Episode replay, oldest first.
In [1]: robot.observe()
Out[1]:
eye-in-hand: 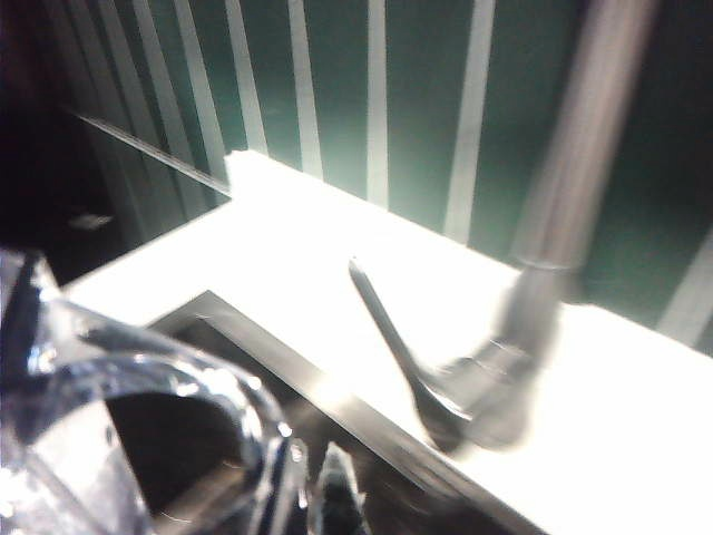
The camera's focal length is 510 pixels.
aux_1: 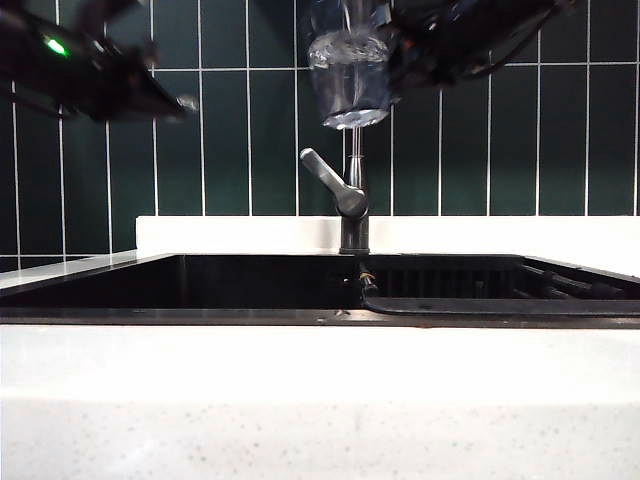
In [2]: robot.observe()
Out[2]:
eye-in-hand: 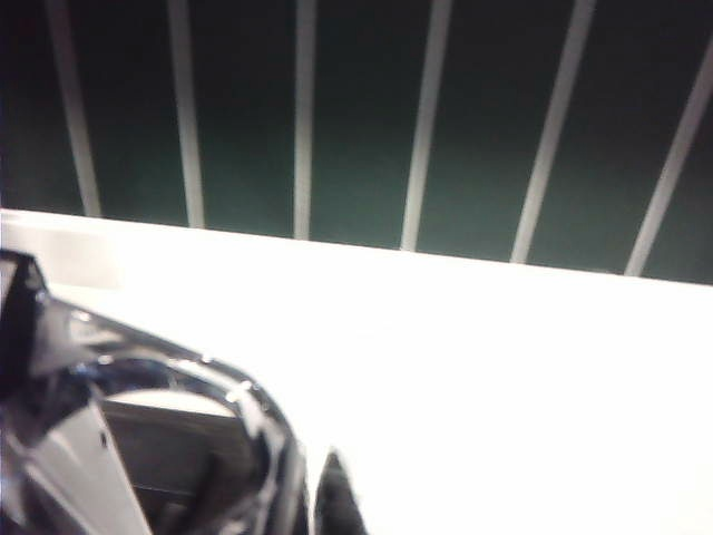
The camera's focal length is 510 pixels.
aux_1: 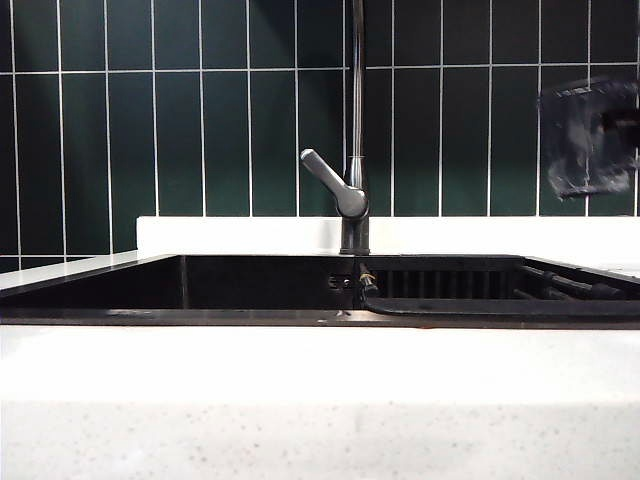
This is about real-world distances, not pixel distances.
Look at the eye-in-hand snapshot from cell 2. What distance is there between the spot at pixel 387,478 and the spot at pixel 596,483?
My estimate is 11.0 cm.

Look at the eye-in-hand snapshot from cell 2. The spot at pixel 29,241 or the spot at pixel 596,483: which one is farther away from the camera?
The spot at pixel 29,241 is more distant.

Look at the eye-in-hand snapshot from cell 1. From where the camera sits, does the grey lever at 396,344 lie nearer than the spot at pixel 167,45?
yes

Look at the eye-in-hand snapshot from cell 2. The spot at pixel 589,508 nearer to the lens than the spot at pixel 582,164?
yes

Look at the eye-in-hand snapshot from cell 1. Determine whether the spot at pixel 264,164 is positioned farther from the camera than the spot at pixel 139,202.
no

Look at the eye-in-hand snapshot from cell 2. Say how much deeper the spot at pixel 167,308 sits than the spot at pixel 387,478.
About 12.0 cm further away.

